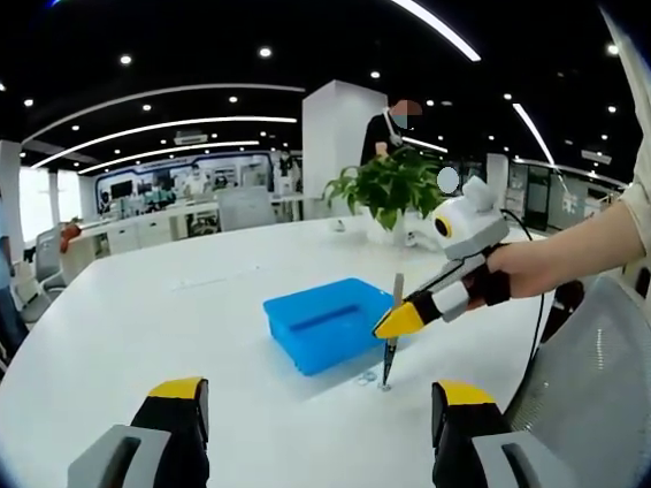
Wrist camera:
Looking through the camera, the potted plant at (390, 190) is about 0.69 m away.
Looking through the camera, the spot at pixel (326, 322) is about 0.36 m away.
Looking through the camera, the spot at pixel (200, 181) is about 4.56 m away.
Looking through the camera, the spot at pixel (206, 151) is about 4.50 m away.
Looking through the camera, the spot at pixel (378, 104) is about 3.14 m away.
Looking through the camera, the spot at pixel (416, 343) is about 0.31 m away.
